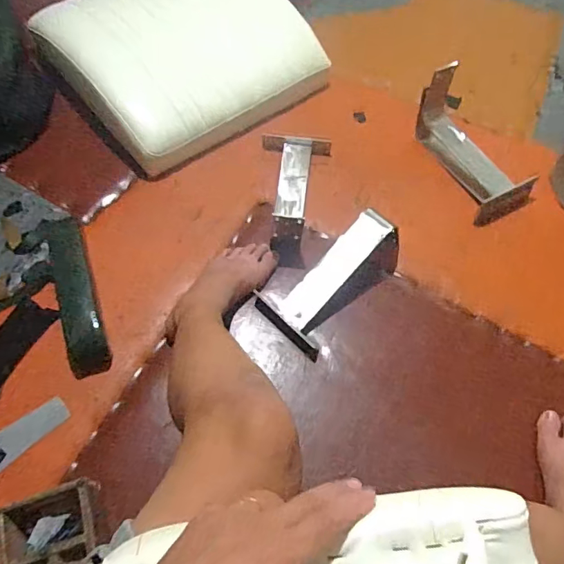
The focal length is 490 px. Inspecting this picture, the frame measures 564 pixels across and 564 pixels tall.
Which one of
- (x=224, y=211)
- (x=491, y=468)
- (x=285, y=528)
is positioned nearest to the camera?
(x=285, y=528)

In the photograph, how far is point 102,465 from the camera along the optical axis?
28.69 inches

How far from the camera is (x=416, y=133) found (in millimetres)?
1064

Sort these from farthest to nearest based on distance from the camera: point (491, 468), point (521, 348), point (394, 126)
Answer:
point (394, 126) → point (521, 348) → point (491, 468)

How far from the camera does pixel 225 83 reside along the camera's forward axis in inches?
40.04

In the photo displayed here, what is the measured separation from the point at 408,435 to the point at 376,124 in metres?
0.67

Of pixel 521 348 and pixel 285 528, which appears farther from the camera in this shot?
pixel 521 348

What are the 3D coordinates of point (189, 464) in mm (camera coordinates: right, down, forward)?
(-83, 164, 439)

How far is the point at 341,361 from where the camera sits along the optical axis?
82.2cm

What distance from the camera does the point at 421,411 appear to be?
30.85 inches

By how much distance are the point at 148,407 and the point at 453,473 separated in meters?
0.48

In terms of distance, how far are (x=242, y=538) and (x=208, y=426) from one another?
15.5cm

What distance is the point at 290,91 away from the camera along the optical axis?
3.608 ft

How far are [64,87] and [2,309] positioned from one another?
57.2 cm

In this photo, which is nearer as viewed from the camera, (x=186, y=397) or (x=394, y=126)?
(x=186, y=397)

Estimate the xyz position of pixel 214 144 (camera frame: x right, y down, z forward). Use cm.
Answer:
(-14.4, -29.4, 104.2)

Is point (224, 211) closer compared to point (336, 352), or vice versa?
point (336, 352)

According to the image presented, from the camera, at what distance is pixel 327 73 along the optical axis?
1160mm

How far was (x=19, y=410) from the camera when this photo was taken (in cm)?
75.7

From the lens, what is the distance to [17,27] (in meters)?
1.13

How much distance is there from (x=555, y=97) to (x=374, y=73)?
42.6cm

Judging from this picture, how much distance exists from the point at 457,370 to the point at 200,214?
1.809 ft

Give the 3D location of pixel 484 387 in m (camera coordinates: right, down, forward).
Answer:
(0.334, 0.174, 0.807)
